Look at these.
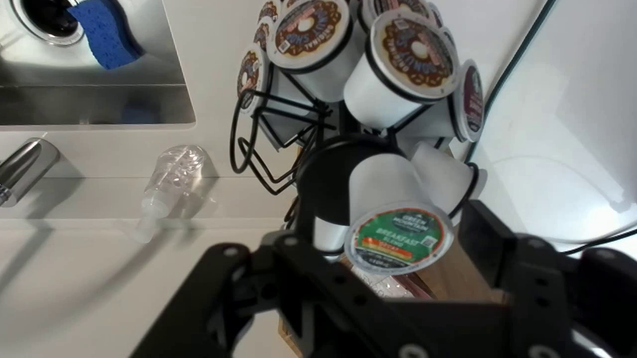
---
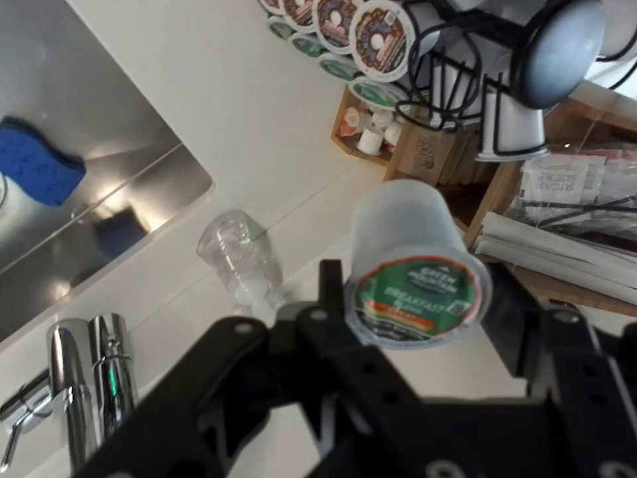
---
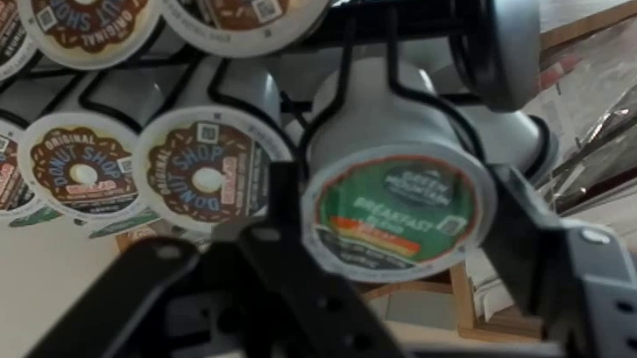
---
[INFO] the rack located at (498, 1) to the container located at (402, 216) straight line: 7.3 centimeters
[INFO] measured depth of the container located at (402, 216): 15.2 centimeters
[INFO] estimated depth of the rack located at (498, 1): 18.2 centimeters
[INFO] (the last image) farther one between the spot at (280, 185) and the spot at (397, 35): The spot at (397, 35)
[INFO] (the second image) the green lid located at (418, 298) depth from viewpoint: 14.7 centimeters
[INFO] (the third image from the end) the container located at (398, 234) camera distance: 16.5 centimeters
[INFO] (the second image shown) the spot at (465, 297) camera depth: 14.6 centimeters
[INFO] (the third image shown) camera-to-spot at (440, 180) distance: 14.8 centimeters
